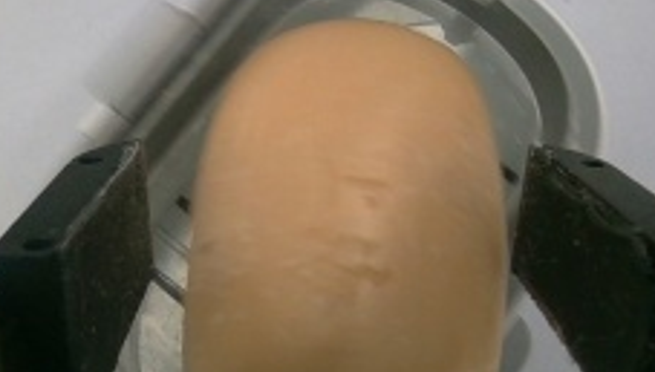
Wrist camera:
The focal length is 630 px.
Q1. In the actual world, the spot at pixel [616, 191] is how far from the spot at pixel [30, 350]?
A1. 7.9 centimeters

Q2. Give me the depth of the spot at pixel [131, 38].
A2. 18.1 centimeters

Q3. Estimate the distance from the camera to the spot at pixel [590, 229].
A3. 8.7 centimeters

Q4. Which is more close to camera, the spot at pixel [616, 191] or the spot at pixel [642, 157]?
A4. the spot at pixel [616, 191]

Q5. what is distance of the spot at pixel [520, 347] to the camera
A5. 16.8 centimeters

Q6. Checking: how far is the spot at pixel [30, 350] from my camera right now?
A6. 7.1 centimeters

